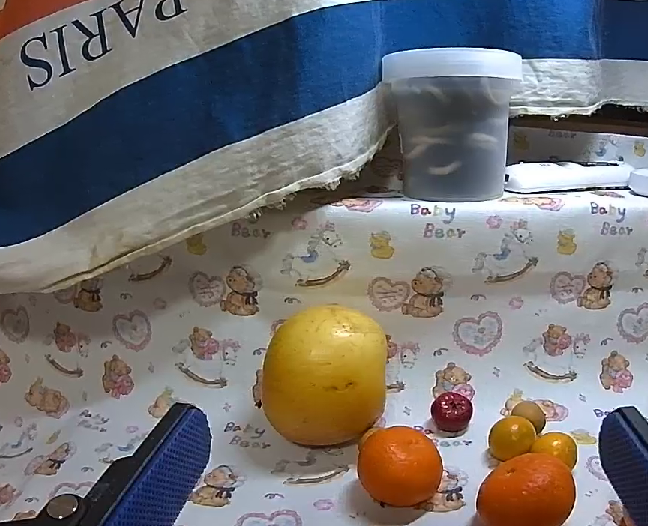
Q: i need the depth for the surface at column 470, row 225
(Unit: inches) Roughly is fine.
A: 12
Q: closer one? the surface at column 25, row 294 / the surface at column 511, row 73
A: surface at column 511, row 73
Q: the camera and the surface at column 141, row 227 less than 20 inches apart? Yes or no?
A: yes
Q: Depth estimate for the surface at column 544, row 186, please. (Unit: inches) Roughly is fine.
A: 13
